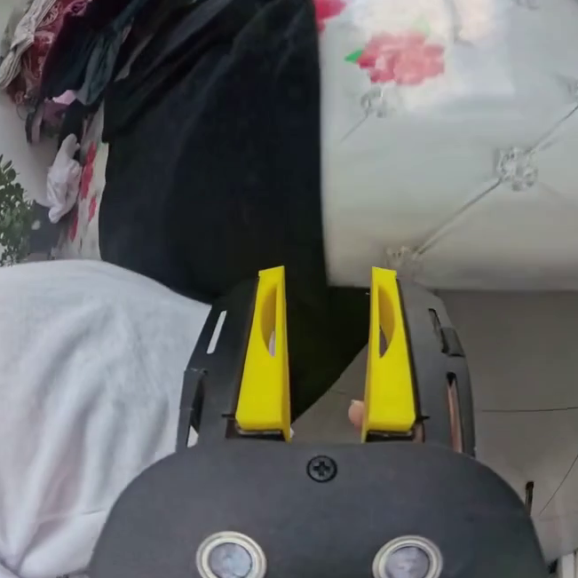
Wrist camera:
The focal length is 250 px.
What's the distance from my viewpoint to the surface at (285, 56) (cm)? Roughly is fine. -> 22
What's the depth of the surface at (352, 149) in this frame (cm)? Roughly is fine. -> 21
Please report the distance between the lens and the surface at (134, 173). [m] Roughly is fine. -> 0.41
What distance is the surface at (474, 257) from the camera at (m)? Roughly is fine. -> 0.17
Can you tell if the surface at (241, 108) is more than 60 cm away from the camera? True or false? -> False.
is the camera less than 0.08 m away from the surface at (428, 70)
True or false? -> False.
